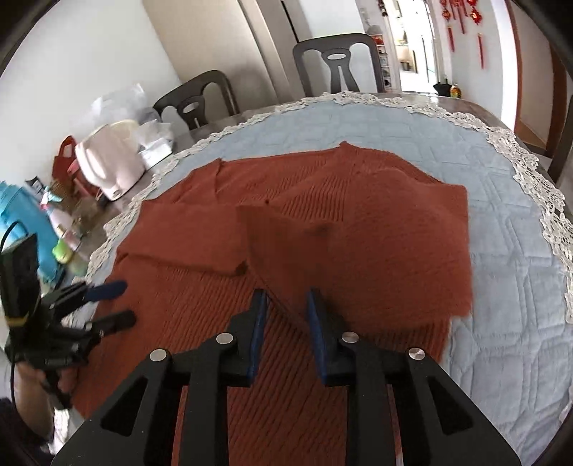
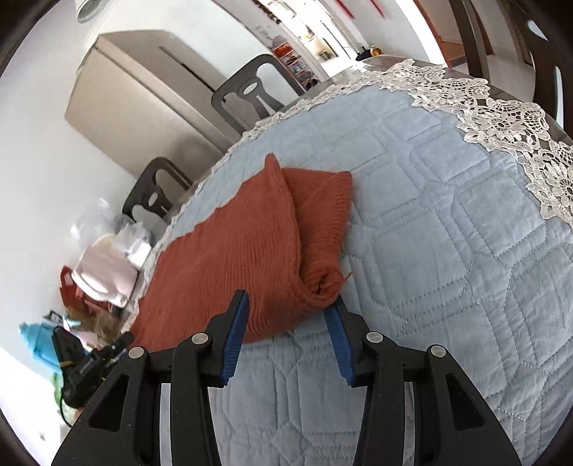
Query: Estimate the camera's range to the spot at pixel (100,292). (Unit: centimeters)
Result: 45.3cm
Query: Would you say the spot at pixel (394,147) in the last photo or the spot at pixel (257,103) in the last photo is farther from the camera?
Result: the spot at pixel (257,103) in the last photo
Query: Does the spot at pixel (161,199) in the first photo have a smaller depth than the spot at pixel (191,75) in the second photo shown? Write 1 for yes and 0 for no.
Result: 1
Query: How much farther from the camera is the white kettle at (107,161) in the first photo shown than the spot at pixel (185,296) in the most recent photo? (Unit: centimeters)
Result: 19.5cm
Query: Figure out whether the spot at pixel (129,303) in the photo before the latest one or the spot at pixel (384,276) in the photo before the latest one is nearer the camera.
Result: the spot at pixel (384,276) in the photo before the latest one
